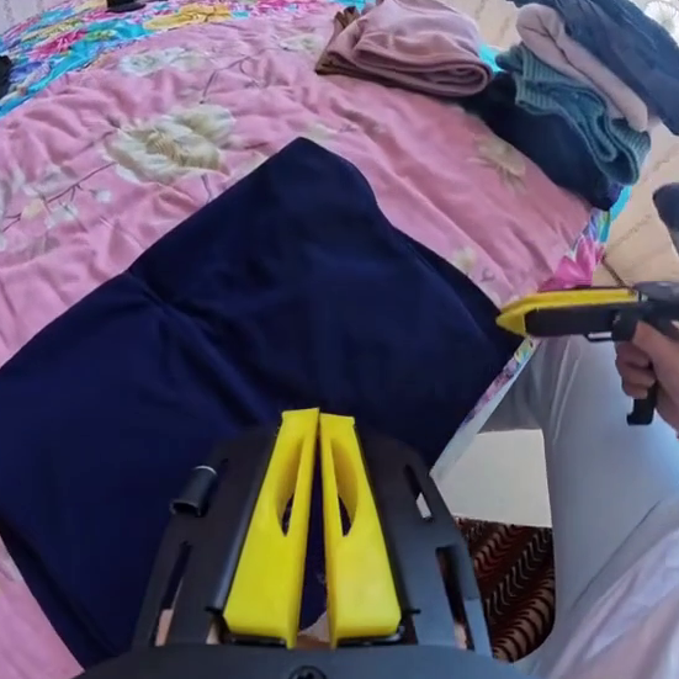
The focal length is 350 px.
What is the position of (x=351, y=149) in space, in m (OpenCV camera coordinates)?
(0.017, -0.231, 0.396)

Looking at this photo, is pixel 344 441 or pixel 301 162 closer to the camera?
pixel 344 441

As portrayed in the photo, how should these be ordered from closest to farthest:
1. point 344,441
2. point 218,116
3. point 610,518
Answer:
point 344,441 → point 610,518 → point 218,116

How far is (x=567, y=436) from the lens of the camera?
35.2 centimetres

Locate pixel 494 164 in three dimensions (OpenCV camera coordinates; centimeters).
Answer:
(22.7, -26.7, 46.3)

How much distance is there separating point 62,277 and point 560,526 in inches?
23.41

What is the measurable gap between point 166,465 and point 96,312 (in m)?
0.15

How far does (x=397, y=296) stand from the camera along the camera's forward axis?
29.6 centimetres

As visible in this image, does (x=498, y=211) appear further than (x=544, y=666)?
Yes

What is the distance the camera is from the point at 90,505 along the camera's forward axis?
0.18 metres

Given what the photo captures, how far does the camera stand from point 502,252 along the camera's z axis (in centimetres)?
38.2

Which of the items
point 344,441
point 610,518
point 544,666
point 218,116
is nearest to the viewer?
point 344,441

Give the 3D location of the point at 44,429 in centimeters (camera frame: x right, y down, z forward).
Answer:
(-21.4, 5.4, 19.0)

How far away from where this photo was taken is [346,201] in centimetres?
31.5

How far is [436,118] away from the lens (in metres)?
0.48

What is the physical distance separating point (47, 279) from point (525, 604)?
650 mm

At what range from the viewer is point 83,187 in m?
0.33

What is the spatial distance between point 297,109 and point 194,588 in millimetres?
531

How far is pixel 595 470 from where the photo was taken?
0.980ft

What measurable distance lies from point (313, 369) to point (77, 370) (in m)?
0.19

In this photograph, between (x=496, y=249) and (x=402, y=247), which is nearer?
(x=402, y=247)

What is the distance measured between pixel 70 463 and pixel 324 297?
229mm

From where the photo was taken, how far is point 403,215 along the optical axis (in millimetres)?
363
